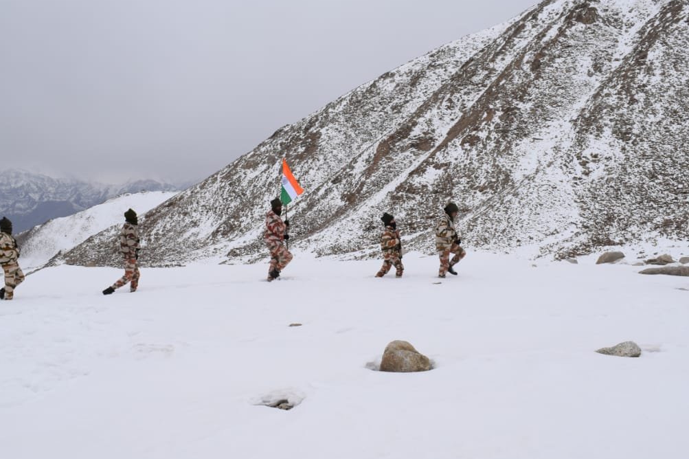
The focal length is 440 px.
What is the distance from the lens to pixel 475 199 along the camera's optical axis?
3463 cm

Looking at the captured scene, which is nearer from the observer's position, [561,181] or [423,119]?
[561,181]

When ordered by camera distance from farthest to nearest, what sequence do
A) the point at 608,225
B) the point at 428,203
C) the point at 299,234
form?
the point at 299,234, the point at 428,203, the point at 608,225

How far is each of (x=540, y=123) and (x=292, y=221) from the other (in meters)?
26.1

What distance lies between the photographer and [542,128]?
37.6 m

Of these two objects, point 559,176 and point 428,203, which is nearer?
point 559,176

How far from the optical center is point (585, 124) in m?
34.1

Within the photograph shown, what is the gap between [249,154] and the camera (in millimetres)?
66085

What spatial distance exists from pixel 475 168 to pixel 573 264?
866 inches

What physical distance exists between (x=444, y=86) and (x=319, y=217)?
2356 centimetres

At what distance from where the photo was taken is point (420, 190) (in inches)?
1535

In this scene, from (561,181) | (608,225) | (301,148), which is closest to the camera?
(608,225)

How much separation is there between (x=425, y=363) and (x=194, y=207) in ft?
196

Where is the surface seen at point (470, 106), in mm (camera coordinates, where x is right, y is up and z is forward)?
(13549, 13246, 47024)

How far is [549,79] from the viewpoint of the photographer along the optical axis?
4150 centimetres

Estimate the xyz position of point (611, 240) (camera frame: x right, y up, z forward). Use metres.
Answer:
(14.07, -0.59, 23.31)

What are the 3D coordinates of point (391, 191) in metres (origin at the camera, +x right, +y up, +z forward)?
(4.36, 3.53, 40.52)

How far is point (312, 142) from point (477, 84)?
22.3 metres

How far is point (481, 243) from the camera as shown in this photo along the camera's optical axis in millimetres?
26921

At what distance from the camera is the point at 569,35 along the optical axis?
44.2 m

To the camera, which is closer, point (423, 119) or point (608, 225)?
point (608, 225)

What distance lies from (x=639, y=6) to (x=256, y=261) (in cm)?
4572

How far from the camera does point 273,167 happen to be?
6032 centimetres
